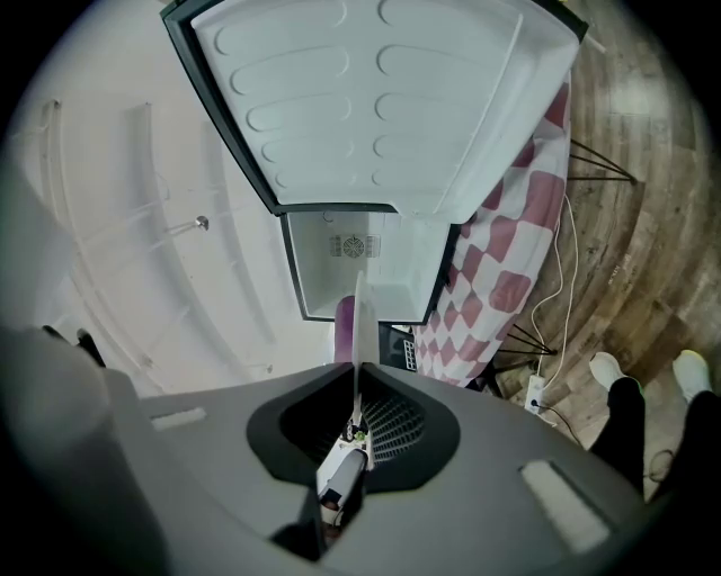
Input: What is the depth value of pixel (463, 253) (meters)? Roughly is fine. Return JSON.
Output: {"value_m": 0.43}
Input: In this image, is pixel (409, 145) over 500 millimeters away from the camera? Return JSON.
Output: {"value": false}
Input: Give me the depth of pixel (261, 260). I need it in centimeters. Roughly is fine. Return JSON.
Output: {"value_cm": 333}
